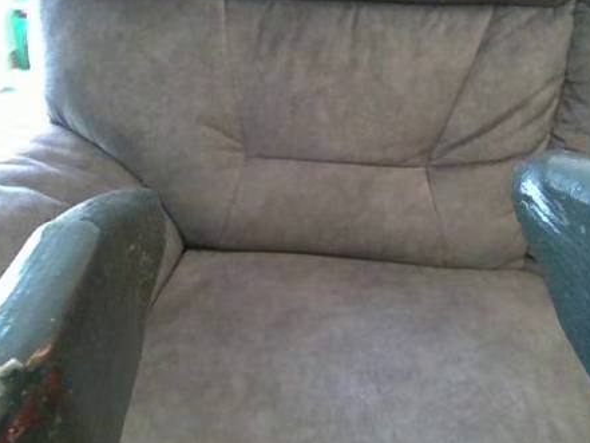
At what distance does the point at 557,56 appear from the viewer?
0.62m

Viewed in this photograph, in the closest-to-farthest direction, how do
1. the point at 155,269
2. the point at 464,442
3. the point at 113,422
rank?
the point at 113,422 → the point at 155,269 → the point at 464,442

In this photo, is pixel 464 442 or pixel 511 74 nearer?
pixel 464 442

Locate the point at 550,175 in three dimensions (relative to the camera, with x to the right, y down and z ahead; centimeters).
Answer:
(4.1, -0.7, 8.7)

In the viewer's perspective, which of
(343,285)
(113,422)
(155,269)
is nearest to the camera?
(113,422)

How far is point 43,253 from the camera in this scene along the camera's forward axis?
0.07m

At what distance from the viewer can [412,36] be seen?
0.62m

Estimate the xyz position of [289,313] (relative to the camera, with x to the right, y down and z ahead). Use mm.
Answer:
(-6, 97, 569)

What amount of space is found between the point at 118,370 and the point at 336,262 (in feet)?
1.95

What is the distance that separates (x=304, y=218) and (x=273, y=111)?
134mm

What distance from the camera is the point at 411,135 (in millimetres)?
636

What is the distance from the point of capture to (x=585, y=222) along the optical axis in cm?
7.8

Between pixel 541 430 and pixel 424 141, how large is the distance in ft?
1.09

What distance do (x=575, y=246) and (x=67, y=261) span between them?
72 mm

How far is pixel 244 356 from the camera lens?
517 millimetres

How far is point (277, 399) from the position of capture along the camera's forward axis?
1.555ft

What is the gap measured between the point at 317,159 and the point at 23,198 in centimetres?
33.0

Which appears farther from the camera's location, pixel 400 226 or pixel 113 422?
pixel 400 226

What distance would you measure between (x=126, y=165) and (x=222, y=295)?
0.695 feet

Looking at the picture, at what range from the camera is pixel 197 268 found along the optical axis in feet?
2.17

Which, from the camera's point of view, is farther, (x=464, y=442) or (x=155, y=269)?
(x=464, y=442)

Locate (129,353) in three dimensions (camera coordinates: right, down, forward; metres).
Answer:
(-0.025, 0.020, 0.080)

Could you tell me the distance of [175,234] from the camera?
68.6 centimetres
